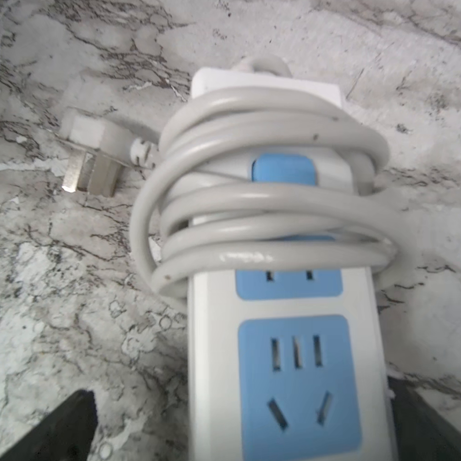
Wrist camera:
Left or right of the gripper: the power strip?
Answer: right
